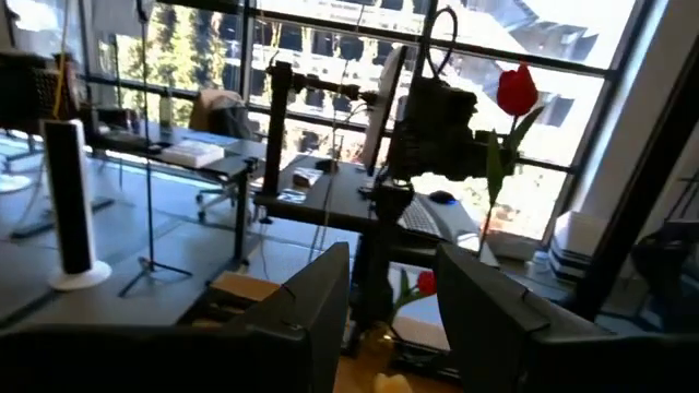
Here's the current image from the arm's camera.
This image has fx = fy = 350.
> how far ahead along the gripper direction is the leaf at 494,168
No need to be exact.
30 cm
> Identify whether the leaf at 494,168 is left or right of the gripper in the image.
right
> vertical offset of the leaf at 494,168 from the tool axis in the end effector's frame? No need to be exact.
5 cm down
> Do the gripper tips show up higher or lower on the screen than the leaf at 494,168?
lower
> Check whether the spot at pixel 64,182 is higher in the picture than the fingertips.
yes
